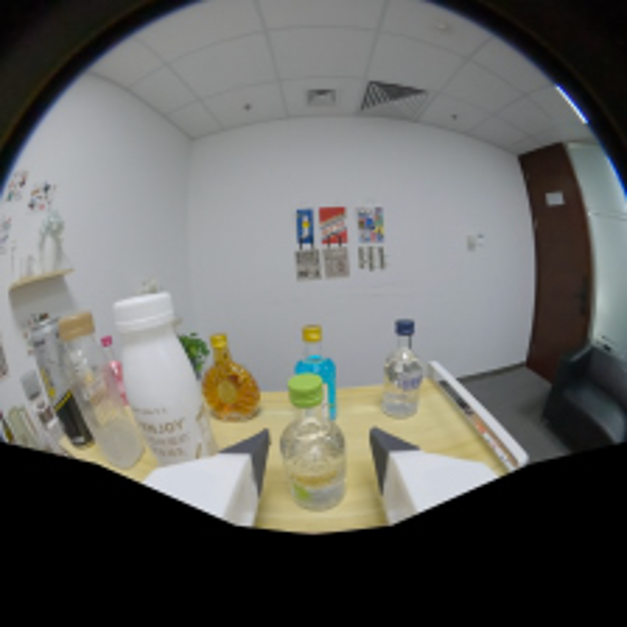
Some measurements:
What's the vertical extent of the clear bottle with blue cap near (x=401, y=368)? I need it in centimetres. 10
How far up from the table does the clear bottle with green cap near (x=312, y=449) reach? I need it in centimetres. 10
